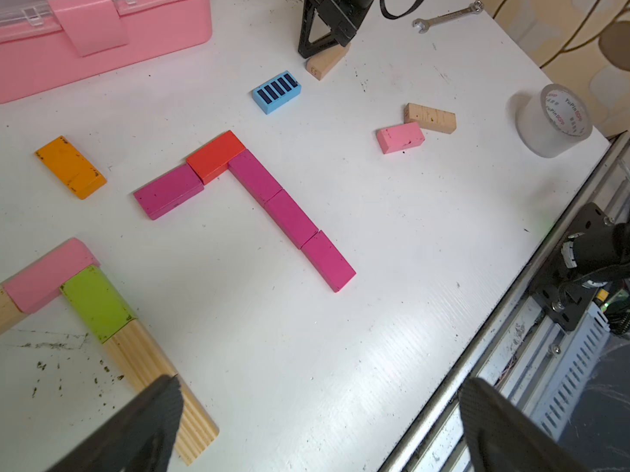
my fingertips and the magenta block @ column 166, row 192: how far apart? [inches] 10.5
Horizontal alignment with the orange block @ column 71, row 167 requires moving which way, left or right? left
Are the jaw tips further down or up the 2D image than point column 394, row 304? down
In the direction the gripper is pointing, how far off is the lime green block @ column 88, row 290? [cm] 13.8
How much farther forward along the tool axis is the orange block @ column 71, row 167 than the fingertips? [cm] 20.9
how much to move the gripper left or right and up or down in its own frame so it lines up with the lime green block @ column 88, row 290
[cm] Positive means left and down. [20.3, 7.1]
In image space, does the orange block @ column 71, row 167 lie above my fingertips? yes
